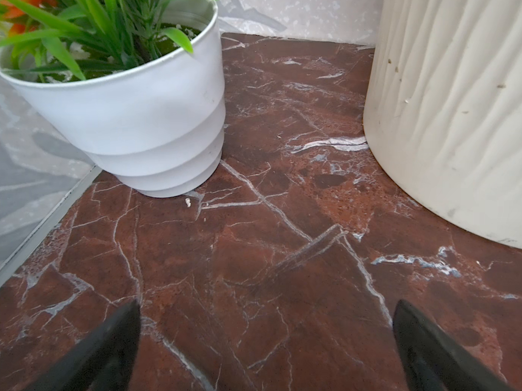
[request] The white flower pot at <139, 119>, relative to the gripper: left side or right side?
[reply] left
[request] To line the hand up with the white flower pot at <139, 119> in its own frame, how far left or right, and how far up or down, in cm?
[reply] left by 6.8 centimetres, up by 4.9 centimetres
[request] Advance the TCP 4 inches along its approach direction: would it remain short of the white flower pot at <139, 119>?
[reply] no
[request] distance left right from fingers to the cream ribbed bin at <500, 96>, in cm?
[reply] right by 11.3 centimetres
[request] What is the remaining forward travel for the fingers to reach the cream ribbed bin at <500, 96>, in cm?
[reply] 6.0 centimetres
